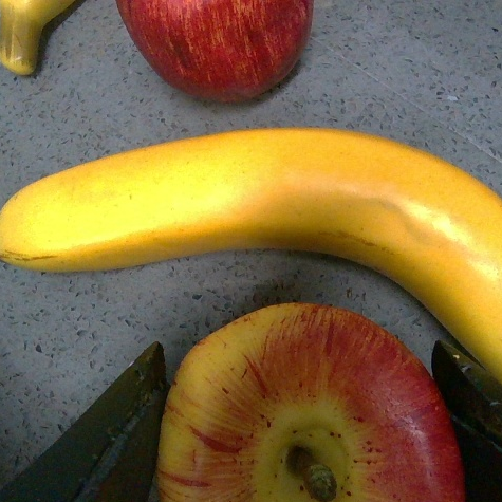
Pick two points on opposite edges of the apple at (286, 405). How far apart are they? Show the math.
Real span ≈ 5.4 cm
Endpoints: (165, 405), (445, 405)
Span in pixels = 445 - 165 = 280 px
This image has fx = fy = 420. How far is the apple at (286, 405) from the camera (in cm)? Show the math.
Depth = focal length * real span / span in pixels = 420 * 5.4 / 280 = 8.1 cm
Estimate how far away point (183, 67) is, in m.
0.146
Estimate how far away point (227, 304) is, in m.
0.152
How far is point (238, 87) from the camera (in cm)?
15.4
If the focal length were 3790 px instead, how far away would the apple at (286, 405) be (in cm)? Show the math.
Depth = focal length * real span / span in pixels = 3790 * 5.4 / 280 = 73.1 cm
